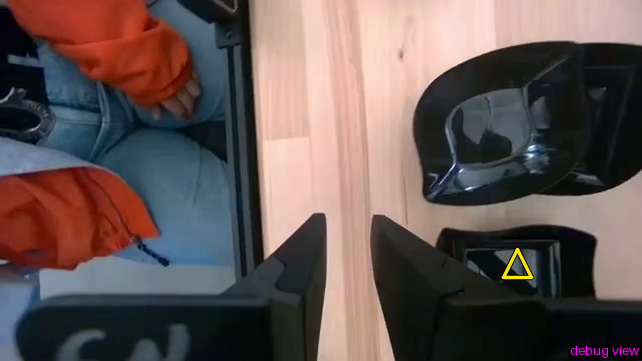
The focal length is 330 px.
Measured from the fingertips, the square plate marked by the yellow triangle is 16.6 cm away.
